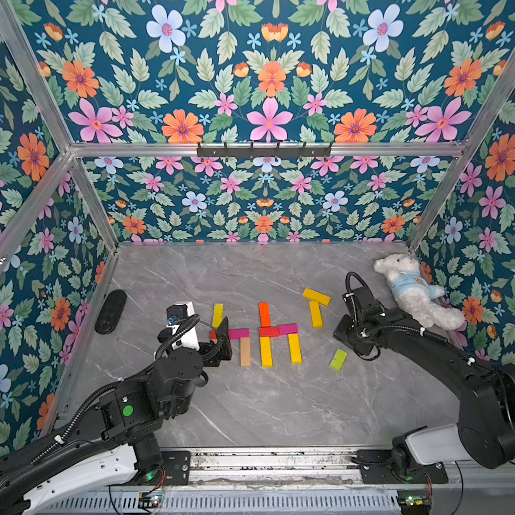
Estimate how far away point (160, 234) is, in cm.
123.2
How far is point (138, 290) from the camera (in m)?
1.088
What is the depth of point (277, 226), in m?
1.202
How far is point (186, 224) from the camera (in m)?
1.199
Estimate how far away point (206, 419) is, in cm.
82.7
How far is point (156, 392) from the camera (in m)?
0.481
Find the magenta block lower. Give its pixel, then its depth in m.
(287, 329), 0.982 m
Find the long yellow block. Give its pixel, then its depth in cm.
(218, 310), 102.6 cm
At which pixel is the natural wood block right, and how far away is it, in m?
(246, 343), 0.954 m
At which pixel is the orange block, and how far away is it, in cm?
(265, 311), 102.1 cm
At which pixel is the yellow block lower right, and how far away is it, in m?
(266, 345), 0.942 m
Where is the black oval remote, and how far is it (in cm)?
(111, 312), 99.7 cm
